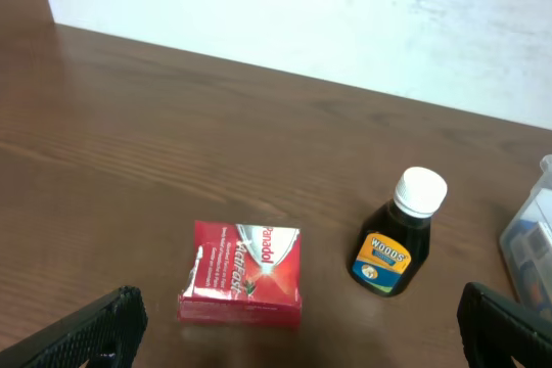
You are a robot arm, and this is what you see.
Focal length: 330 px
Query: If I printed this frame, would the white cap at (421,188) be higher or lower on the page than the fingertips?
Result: higher
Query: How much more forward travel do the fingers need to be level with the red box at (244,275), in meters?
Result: 0.113 m
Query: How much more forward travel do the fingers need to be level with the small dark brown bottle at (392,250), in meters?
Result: 0.126 m
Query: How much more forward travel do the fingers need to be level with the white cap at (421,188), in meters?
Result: 0.121 m
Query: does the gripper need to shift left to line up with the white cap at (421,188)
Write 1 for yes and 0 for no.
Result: 0
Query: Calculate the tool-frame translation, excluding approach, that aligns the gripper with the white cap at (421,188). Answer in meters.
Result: right 0.083 m / down 0.024 m
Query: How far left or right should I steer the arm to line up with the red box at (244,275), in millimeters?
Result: left 34 mm
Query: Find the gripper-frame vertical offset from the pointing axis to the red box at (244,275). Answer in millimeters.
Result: down 90 mm
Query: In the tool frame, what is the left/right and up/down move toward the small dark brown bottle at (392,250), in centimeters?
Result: right 7.2 cm / down 7.8 cm
